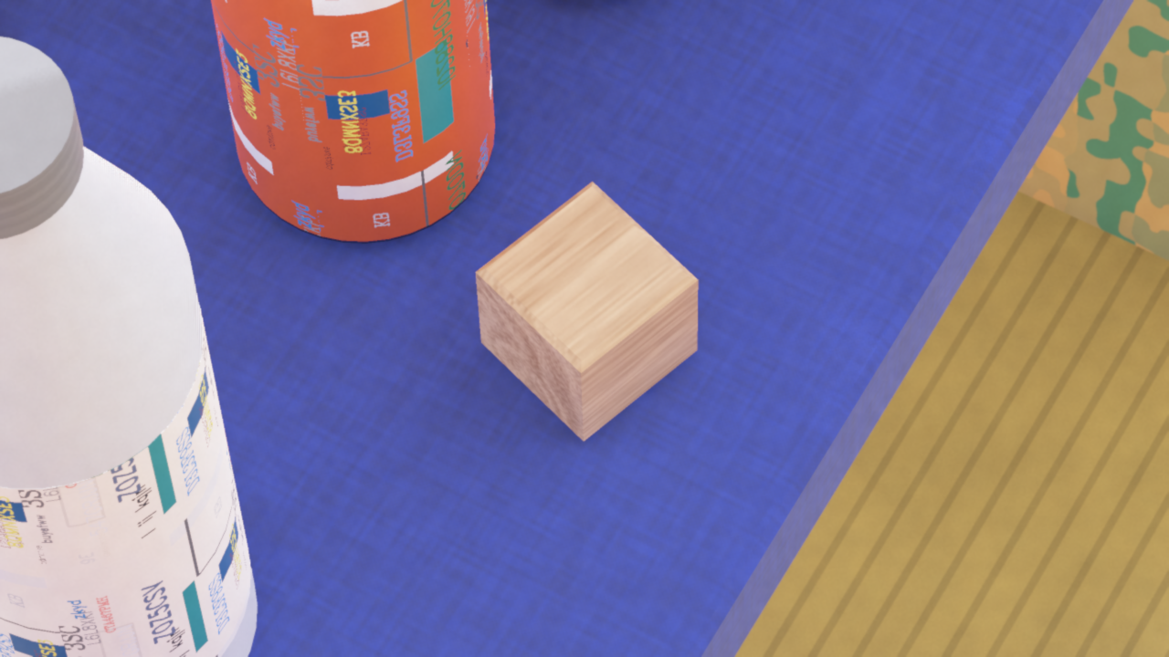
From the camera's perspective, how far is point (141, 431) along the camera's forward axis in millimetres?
688

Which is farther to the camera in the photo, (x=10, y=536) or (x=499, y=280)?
(x=499, y=280)

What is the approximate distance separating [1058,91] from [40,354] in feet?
0.920

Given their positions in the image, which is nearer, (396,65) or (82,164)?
(82,164)

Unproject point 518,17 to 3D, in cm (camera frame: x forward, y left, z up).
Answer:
(86.3, 1.4, 6.5)

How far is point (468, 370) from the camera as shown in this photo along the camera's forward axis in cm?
82.2

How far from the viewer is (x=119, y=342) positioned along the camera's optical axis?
2.202ft

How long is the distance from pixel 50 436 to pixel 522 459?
15.6 cm

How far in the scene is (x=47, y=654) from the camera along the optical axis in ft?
2.450

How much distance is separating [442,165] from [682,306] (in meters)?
0.058

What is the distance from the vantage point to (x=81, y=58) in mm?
860

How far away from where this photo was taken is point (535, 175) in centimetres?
84.4

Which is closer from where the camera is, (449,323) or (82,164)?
(82,164)

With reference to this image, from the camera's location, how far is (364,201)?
0.818m

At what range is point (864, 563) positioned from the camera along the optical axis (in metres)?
1.724

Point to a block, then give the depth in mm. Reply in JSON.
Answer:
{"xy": [587, 310], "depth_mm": 793}

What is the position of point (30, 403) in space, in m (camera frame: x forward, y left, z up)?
(0.670, 0.090, -0.012)

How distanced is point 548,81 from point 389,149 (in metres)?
0.063
